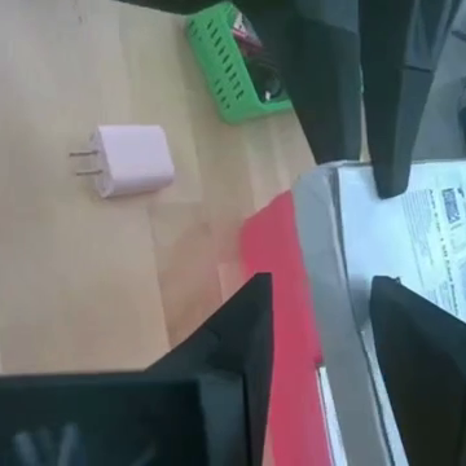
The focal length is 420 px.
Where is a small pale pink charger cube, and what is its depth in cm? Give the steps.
Pixel: (133, 170)
Edges: (117, 126), (126, 193)
Size in pixels = √((126 - 117)² + (193 - 126)²) = 68 px
Actual size ≈ 4.1 cm
Distance from the camera = focal length · actual size / size in pixels = 420 · 4.1 / 68 = 25.3 cm
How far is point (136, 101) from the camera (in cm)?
30.0
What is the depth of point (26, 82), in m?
0.25
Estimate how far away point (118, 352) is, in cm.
25.3
